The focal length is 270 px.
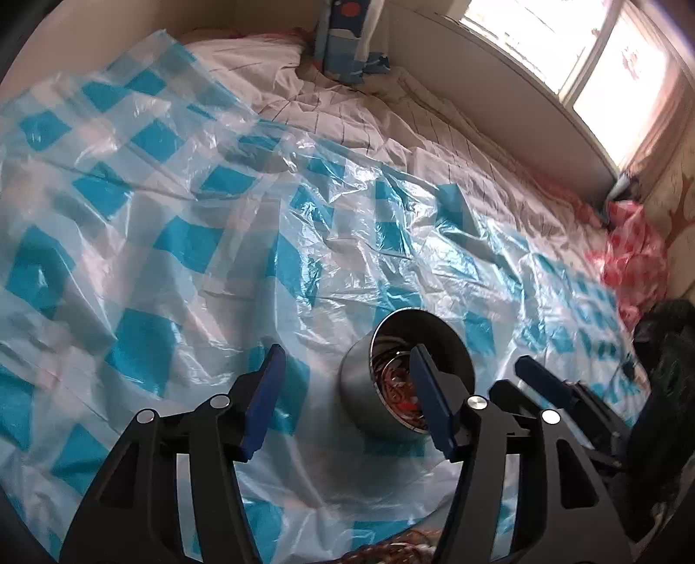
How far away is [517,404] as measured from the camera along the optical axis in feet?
0.350

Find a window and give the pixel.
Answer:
(608,56)

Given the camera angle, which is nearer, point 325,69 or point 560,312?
point 560,312

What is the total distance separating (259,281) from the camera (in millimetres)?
201

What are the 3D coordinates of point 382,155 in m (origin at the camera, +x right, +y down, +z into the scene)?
(0.072, -0.244, 0.474)

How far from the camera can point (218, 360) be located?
162 mm

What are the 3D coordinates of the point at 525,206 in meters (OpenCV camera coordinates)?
(0.520, -0.220, 0.625)

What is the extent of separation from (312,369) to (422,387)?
9.6 centimetres

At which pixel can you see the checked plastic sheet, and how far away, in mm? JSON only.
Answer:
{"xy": [182, 243], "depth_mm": 204}

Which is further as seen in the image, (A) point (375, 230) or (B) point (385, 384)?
(A) point (375, 230)

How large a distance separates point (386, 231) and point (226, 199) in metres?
0.197

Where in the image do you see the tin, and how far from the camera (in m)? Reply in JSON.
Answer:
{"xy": [362, 386], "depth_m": 0.163}

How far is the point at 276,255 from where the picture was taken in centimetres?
21.4

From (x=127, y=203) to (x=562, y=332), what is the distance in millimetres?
612

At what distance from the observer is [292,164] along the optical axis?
33.8 cm

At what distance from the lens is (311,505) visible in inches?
5.06

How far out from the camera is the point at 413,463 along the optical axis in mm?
172

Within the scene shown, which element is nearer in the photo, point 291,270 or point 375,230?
point 291,270

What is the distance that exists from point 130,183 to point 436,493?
0.387 metres

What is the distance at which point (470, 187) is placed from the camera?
1.697 ft
